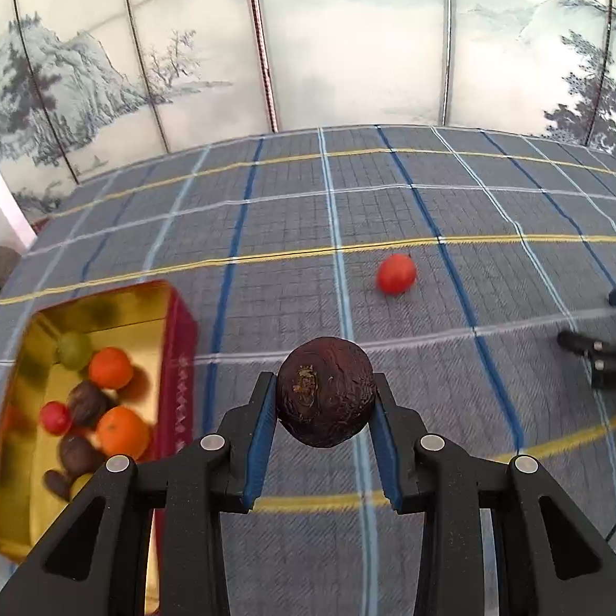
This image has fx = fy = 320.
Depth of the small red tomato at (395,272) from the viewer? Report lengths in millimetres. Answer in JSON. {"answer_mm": 248}
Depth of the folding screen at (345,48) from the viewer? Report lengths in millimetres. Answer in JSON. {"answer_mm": 638}
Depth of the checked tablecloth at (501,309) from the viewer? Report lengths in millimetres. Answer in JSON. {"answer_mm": 245}
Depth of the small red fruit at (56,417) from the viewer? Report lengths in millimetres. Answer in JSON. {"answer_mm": 179}
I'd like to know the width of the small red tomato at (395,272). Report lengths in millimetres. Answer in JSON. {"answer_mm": 34}
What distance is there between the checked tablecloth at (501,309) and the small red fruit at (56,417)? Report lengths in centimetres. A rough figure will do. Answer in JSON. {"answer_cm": 38}
